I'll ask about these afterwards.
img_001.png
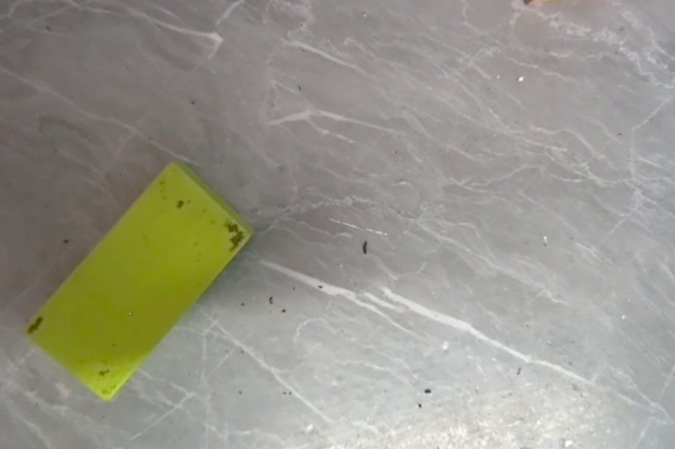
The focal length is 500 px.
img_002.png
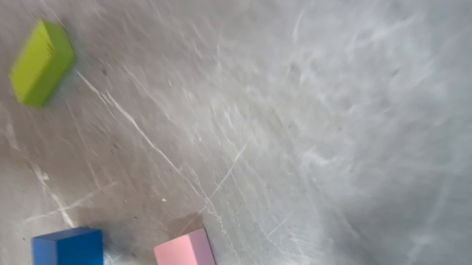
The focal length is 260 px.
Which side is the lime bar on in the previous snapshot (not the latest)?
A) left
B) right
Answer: A
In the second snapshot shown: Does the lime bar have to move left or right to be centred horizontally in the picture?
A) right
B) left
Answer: A
